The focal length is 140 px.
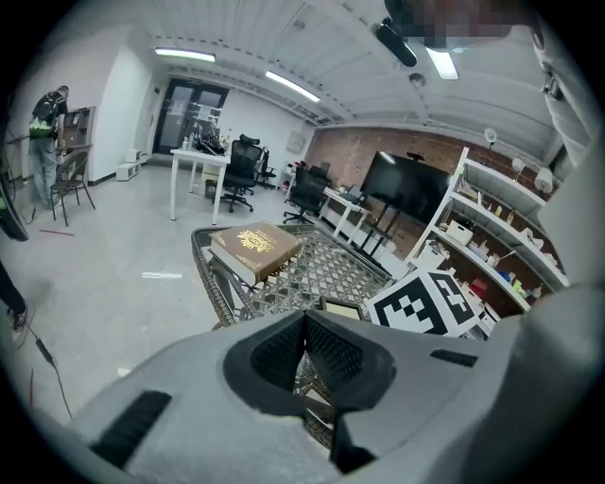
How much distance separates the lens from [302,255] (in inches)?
19.32

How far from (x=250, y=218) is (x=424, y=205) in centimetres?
236.8

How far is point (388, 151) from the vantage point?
2234 millimetres

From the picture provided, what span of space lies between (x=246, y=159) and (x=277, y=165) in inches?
111.10

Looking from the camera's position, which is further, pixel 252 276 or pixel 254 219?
pixel 254 219

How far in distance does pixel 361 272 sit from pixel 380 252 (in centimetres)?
209.6

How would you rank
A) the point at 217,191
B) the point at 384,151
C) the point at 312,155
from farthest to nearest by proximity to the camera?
the point at 312,155, the point at 384,151, the point at 217,191

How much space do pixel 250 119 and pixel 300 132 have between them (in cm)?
174.0

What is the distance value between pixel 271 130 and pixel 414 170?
14.322 ft

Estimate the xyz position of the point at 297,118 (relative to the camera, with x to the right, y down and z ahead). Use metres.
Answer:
(-0.179, -4.184, 3.962)

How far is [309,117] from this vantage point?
3.77 meters

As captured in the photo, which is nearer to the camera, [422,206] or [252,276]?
[252,276]

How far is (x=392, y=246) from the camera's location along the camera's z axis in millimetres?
2145

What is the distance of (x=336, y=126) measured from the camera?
3380 millimetres

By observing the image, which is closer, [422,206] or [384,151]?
[422,206]

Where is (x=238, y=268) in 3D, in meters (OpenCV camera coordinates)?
(-0.131, 0.056, 0.276)

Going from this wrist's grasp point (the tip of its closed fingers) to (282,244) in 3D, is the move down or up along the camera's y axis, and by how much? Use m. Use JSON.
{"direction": "up", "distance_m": 0.046}

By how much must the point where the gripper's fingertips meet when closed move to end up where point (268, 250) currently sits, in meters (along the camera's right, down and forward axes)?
(-0.089, -0.031, 0.226)

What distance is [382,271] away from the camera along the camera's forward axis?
59.1cm

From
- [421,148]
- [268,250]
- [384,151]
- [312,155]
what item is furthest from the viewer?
[312,155]

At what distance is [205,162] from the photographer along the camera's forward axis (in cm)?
113.5

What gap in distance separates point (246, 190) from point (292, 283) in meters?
3.56

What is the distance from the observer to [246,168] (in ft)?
7.07

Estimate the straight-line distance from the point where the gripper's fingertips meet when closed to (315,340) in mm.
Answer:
29

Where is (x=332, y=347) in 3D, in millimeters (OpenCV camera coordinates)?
(19, 67, 77)

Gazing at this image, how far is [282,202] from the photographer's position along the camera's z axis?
3520mm

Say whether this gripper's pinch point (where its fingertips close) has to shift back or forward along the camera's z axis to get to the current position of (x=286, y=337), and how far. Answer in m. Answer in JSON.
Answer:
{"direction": "back", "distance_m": 0.030}
